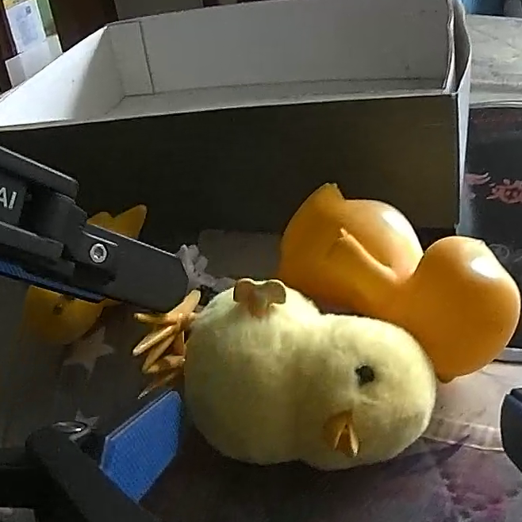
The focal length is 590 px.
**Two claims: the yellow plush chick is to the left of the orange rubber duck, or the yellow plush chick is to the right of the orange rubber duck, from the camera's view. Which direction appears in the true claim: right or left?
a: right
b: left**
b

**To group a napkin with the orange rubber duck, which side of the photo, left or right, should it be placed on?
a: right
b: left**
a

